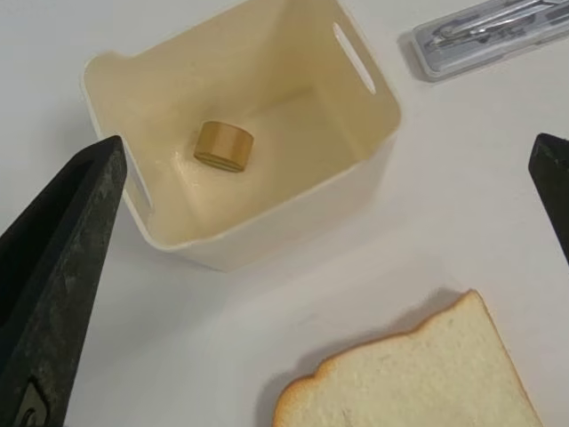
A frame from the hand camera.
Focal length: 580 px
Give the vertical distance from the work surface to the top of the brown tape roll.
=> It reaches 2.5 cm.
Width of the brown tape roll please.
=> It's about 3.1 cm across.
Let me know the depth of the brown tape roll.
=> The camera is 34.2 cm from the brown tape roll.
